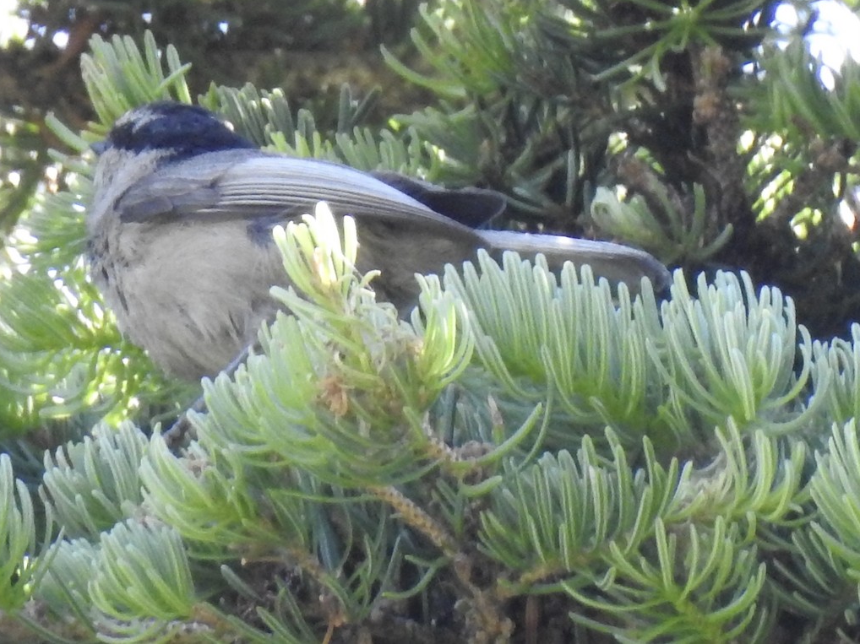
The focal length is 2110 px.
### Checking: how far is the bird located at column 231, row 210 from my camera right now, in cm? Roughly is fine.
45

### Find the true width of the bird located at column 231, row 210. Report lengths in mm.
44

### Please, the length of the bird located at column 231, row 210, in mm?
120

